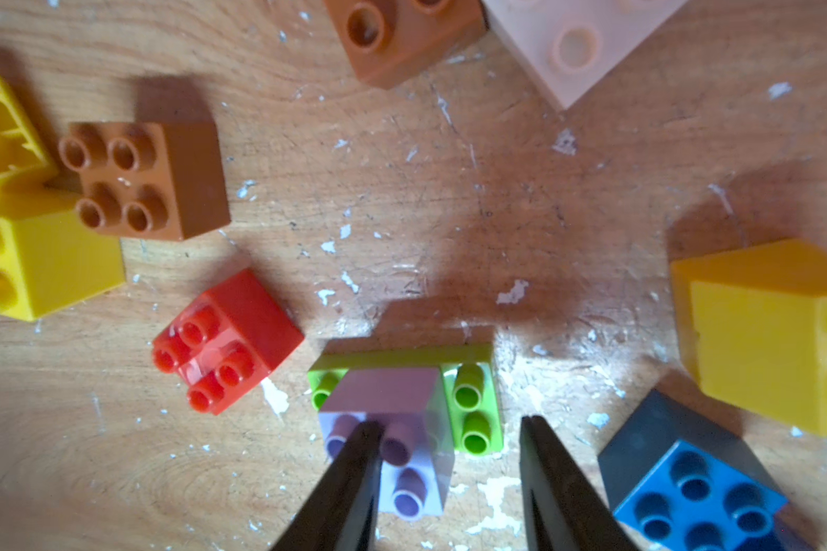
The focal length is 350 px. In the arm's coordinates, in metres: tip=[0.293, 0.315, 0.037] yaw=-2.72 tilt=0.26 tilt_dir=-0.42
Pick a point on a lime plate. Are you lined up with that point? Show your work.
Lime plate: at (472, 403)
Spot straight below the gripper: (458, 409)
Error right in the image: about 0.005 m
Error up in the image: about 0.001 m
Image right, in the arm's axes = (cos(yaw), sin(yaw)) = (cos(-2.72), sin(-2.72)) = (-0.912, -0.409)
Image up, in the arm's axes = (-sin(yaw), cos(yaw)) = (0.409, -0.912)
Move = error right * image right + error up * image up = 0.005 * (-0.912, -0.409) + 0.001 * (0.409, -0.912) = (-0.004, -0.003) m
New position = tip + move = (0.293, 0.315) + (-0.004, -0.003) = (0.289, 0.312) m
Length of the move = sqrt((-0.004)^2 + (-0.003)^2) = 0.005 m
Lined up (within 0.02 m)? 0.005 < 0.02, so yes
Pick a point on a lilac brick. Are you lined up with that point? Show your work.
Lilac brick: at (388, 392)
Spot straight below the gripper: (458, 409)
Error right in the image: about -0.019 m
Error up in the image: about 0.007 m
Image right, in the arm's axes = (cos(yaw), sin(yaw)) = (cos(-2.72), sin(-2.72)) = (-0.912, -0.409)
Image up, in the arm's axes = (-sin(yaw), cos(yaw)) = (0.409, -0.912)
Move = error right * image right + error up * image up = -0.019 * (-0.912, -0.409) + 0.007 * (0.409, -0.912) = (0.020, 0.001) m
New position = tip + move = (0.293, 0.315) + (0.020, 0.001) = (0.313, 0.316) m
Length of the move = sqrt(0.020^2 + 0.001^2) = 0.02002 m
Lined up (within 0.02 m)? 0.02002 >= 0.02, so no
